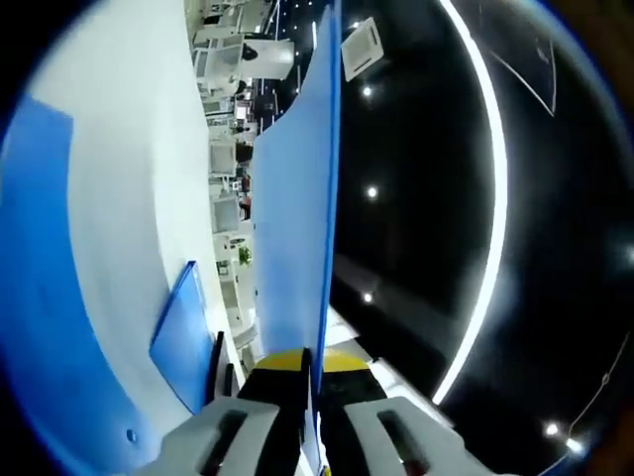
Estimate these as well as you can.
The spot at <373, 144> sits 2.70 metres from the camera.
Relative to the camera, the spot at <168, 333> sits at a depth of 0.19 metres.
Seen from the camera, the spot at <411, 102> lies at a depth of 1.88 metres.
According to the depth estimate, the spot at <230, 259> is 3.27 metres from the camera.
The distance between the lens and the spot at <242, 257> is 3.62 metres.
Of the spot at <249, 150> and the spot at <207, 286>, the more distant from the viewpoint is the spot at <249, 150>.
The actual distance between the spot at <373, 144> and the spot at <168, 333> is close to 3.19 metres.
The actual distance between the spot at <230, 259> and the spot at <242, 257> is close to 0.37 metres.
